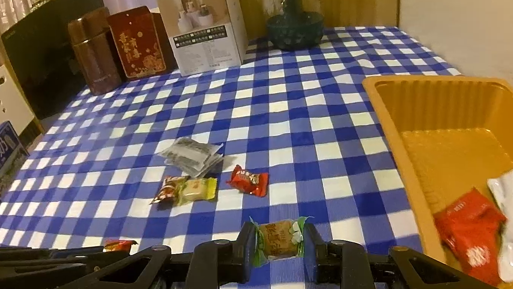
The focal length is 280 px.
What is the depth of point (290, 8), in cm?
50.4
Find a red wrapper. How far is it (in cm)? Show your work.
Pixel: (248, 182)
Edge pixels: (231, 176), (267, 186)
Size in the image = √((267 - 231)² + (186 - 176)²) = 37 px
Physical size ≈ 4.0 cm
Depth = focal length × physical size / size in the image = 280 × 4.0 / 37 = 30.3 cm
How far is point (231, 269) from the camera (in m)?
0.088
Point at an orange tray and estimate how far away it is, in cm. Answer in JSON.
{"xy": [454, 133], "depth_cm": 31.9}
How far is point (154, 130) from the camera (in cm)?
42.2
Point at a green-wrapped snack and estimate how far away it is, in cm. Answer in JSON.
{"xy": [280, 239], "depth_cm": 13.8}
